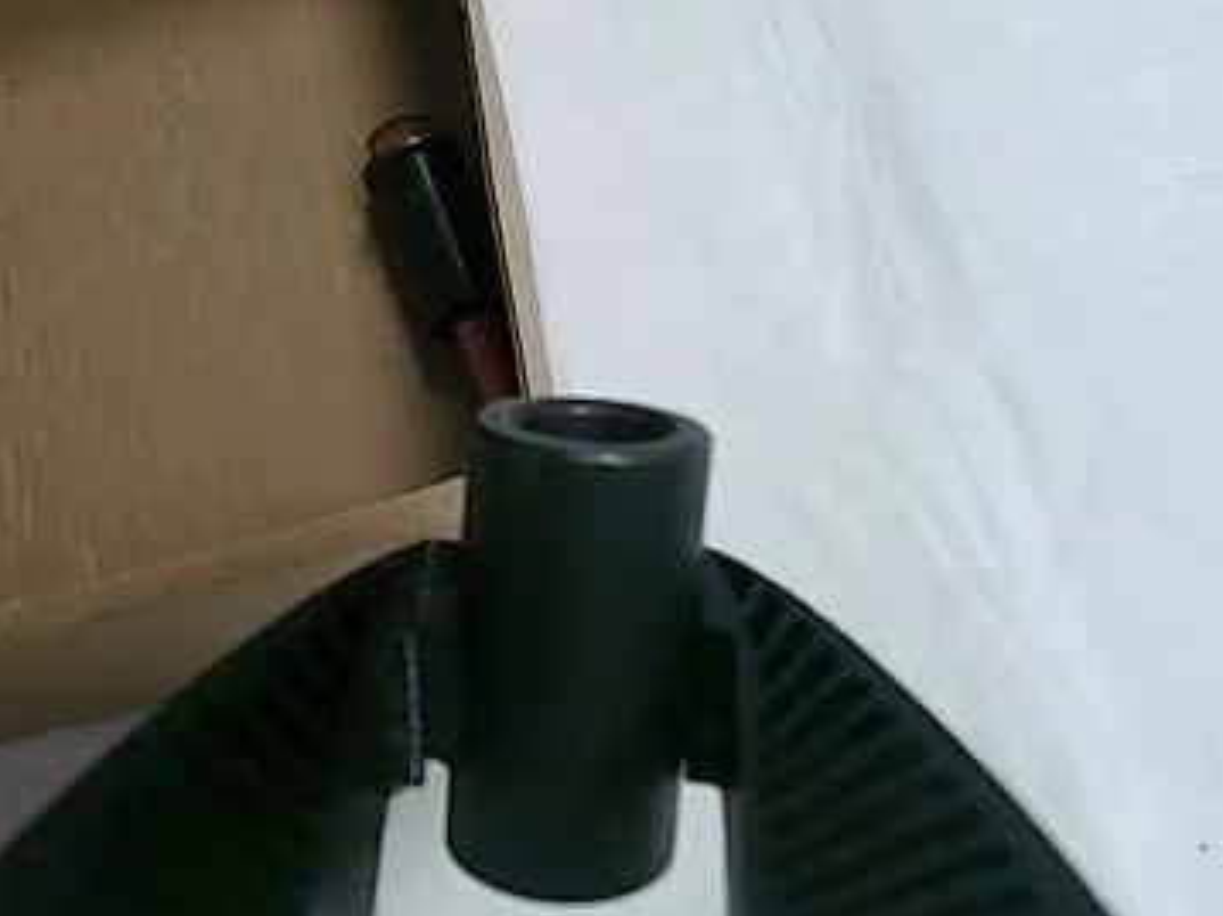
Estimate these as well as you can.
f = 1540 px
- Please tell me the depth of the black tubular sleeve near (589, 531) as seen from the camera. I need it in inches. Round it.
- 5 inches
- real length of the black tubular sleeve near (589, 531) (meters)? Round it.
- 0.04 meters
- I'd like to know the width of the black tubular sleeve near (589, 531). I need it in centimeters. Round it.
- 2 centimeters
